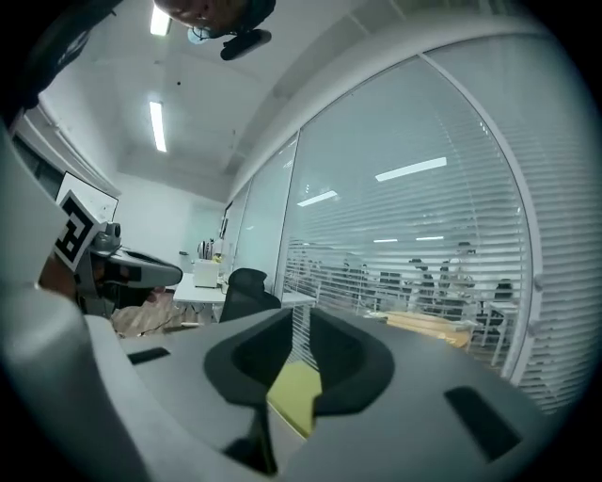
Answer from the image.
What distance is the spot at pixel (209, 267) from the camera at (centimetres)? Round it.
135
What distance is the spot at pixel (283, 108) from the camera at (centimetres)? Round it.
179
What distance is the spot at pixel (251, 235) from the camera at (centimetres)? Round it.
141
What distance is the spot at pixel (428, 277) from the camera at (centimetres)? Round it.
31
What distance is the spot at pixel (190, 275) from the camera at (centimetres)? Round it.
169
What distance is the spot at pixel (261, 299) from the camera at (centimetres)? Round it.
80
